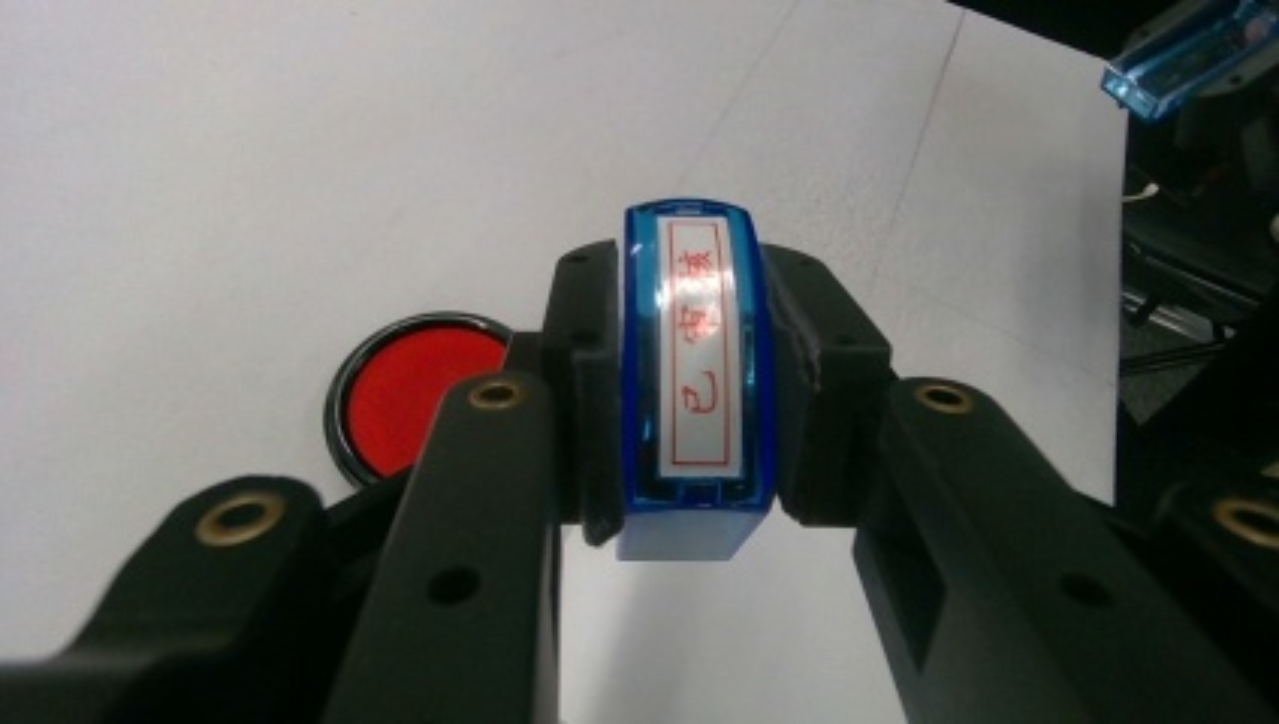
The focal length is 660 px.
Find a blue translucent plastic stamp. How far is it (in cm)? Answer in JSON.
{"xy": [698, 466], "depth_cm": 9.5}
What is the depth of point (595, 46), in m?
0.326
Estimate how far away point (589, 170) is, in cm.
28.0
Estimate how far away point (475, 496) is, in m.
0.063
